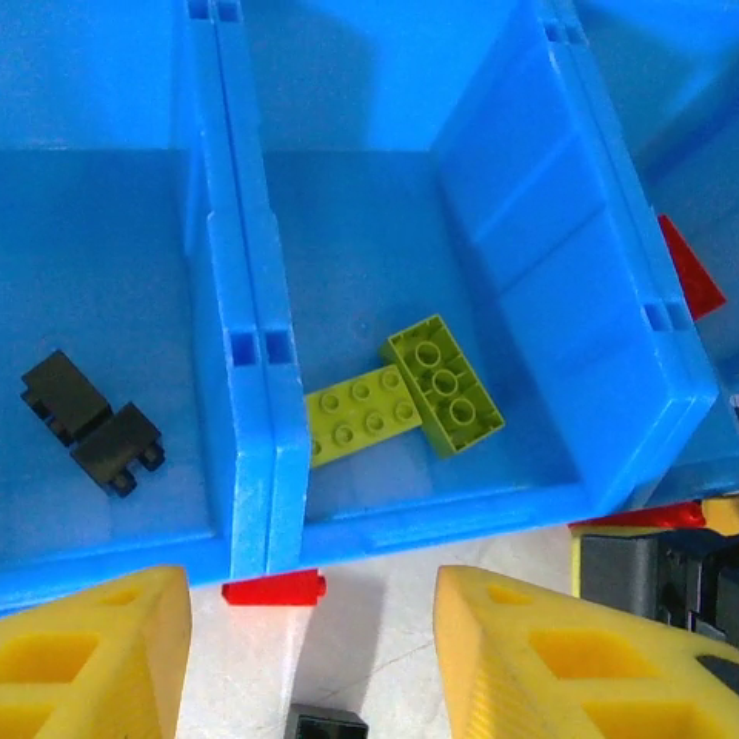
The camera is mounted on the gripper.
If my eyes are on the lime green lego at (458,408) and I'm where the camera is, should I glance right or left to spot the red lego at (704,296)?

Right.

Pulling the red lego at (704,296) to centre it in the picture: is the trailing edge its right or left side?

Right.

